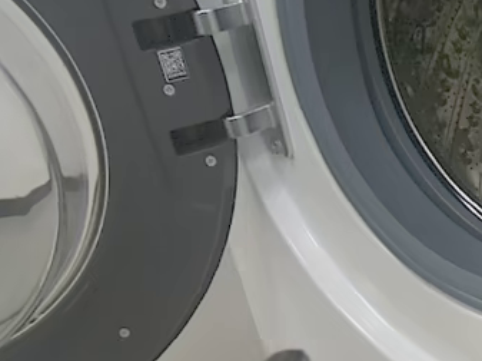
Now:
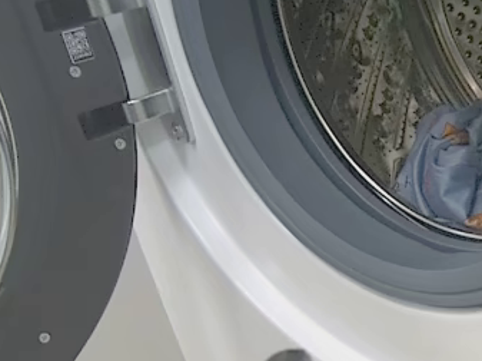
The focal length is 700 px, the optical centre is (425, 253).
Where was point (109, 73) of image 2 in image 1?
[206, 91]
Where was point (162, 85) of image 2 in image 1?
[264, 100]
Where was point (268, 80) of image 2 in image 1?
[366, 94]
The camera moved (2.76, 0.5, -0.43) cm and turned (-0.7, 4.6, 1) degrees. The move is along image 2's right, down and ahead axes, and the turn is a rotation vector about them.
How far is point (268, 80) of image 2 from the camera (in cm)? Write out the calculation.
Match in image 1: (366, 94)
Lens distortion: small
Without the rotation = (366, 94) rotated by (0.7, -4.6, -1) degrees = (306, 85)
Disparity in x = 306 - 268 = 38 px
Pixels from centre = 306 - 425 = -119 px
Depth = (focal length · move right - pixels from centre · move ahead) / disparity = (700 · 2.76 - (-119) · (-0.43)) / 38 = (1932 - 51.17) / 38 = 1880.83 / 38 = 49.5 cm
